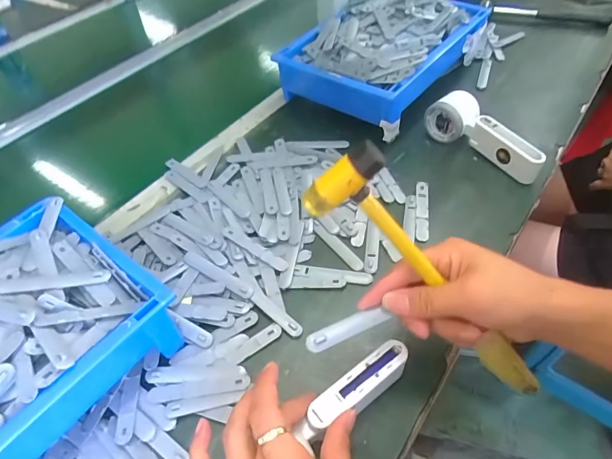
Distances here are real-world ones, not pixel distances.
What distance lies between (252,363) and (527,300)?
0.809ft

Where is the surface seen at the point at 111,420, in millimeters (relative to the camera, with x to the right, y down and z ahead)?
(-176, 172, 367)

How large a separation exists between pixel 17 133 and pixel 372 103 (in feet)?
2.091

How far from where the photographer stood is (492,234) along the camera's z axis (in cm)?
46.8

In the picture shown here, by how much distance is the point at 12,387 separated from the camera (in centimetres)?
31.1

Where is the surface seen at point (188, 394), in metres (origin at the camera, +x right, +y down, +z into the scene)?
(-0.109, 0.153, 0.377)

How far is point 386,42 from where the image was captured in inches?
22.69

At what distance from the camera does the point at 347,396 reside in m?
0.325

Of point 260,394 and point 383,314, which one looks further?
point 383,314

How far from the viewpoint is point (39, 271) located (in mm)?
377

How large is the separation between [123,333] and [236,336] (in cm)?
11.2

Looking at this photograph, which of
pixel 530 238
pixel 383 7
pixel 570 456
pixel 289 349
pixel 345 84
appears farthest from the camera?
pixel 570 456

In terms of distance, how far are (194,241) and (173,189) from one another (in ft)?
0.382

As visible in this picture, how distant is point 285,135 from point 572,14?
0.675 metres

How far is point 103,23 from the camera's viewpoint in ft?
3.314

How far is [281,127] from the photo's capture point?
2.072 ft

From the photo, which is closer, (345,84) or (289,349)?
(289,349)

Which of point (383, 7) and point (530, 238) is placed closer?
point (383, 7)

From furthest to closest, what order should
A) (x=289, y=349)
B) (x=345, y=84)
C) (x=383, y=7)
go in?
(x=383, y=7) > (x=345, y=84) > (x=289, y=349)

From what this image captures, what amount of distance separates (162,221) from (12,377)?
240mm

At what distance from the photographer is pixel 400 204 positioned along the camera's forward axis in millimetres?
511

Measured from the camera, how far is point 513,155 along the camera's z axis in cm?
50.8

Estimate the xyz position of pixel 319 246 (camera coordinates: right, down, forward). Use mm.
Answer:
(16, 20, 479)
